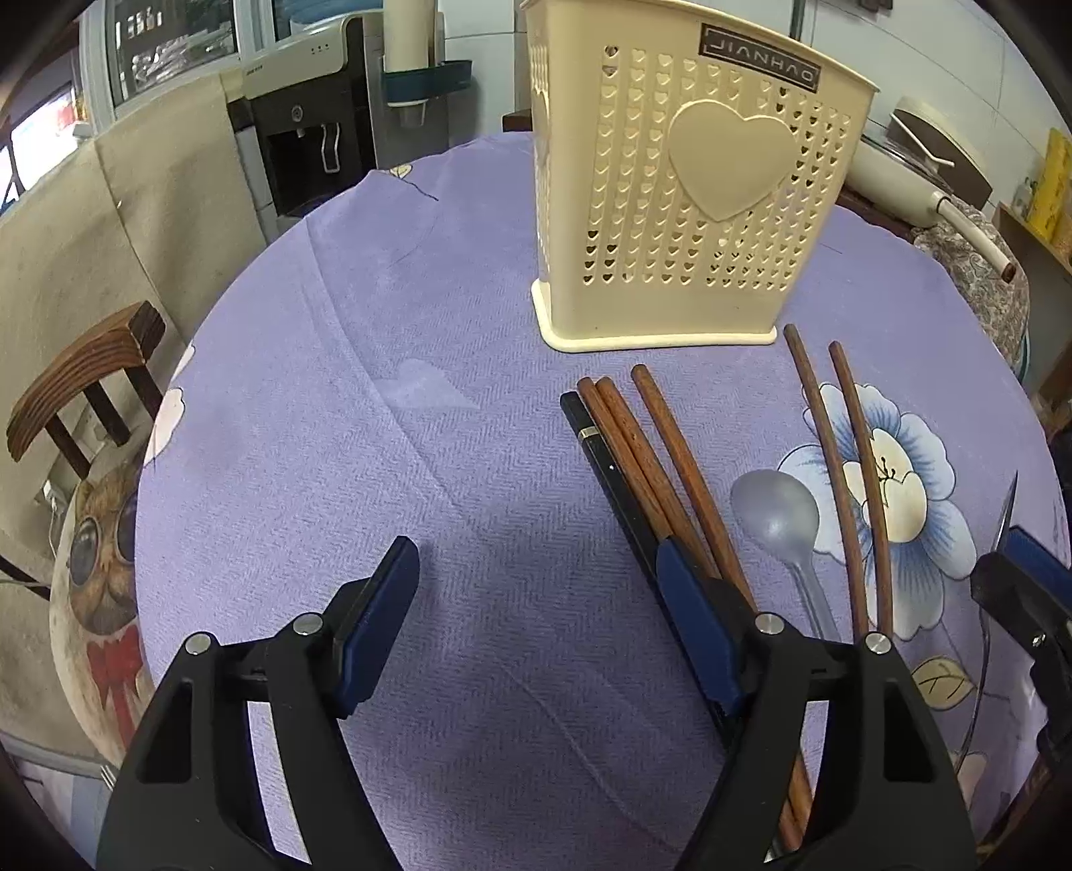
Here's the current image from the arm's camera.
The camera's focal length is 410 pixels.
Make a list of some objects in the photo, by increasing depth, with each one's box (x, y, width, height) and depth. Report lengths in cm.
- beige plastic basket: [523, 0, 353, 352], 11.5 cm
- black chopstick: [560, 391, 98, 194], 12.9 cm
- brown wooden chopstick: [784, 324, 85, 319], 13.7 cm
- brown wooden chopstick: [596, 377, 122, 200], 13.8 cm
- gray spoon: [730, 470, 110, 171], 13.9 cm
- brown wooden chopstick: [578, 377, 93, 164], 14.1 cm

